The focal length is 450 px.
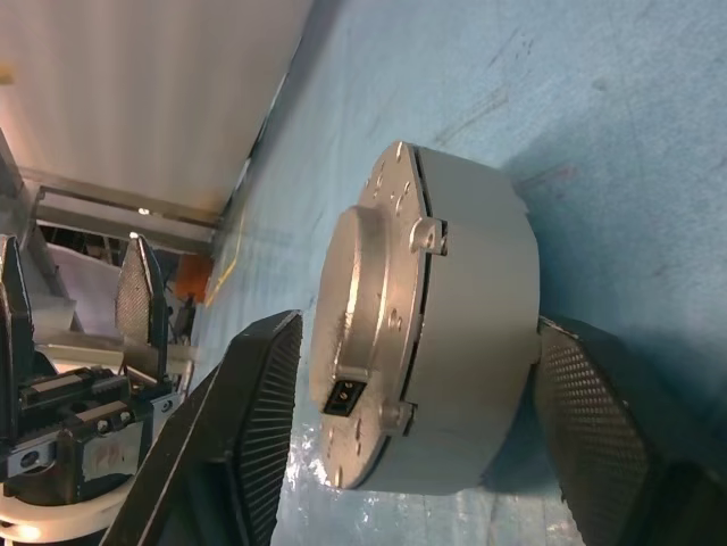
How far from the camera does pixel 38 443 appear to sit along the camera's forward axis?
6.57 inches

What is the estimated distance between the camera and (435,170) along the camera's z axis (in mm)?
113

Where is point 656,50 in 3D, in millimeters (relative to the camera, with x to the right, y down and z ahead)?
(74, -56, 110)

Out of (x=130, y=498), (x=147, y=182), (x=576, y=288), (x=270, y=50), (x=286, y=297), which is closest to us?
(x=130, y=498)

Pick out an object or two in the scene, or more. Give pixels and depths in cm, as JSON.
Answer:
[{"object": "lid", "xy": [365, 331], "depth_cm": 10.3}]

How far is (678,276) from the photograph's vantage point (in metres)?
0.093

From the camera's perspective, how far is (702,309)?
88mm

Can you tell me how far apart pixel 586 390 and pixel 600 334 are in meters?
0.012

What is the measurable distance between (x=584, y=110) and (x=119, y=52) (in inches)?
28.44

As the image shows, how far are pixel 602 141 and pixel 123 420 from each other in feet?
0.674

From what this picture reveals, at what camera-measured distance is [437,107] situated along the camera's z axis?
207 millimetres

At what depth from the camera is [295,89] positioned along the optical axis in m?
0.556

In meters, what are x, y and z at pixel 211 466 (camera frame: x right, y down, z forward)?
(-0.020, 0.026, 0.060)

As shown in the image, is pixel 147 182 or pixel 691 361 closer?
pixel 691 361

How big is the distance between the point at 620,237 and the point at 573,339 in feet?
0.137

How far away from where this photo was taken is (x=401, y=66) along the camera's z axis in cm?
25.6

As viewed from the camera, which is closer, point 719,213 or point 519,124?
point 719,213

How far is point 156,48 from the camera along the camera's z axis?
634 mm
